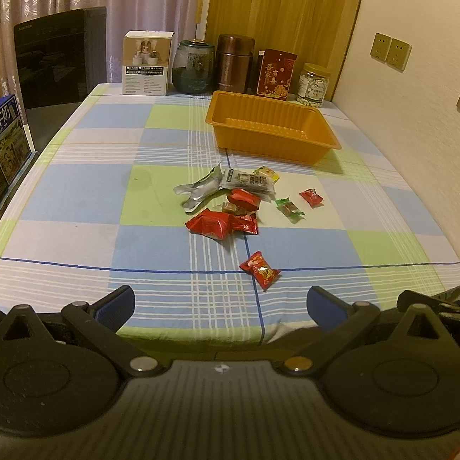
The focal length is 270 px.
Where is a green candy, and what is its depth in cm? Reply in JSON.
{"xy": [289, 210], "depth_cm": 39.7}
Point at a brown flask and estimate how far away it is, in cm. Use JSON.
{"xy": [234, 64], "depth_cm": 66.9}
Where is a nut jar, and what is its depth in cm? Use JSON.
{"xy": [314, 85], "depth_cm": 73.0}
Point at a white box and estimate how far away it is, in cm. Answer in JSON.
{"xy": [147, 64], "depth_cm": 61.0}
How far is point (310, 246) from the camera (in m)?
0.365
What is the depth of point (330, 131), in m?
0.517
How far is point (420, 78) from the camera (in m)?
0.445
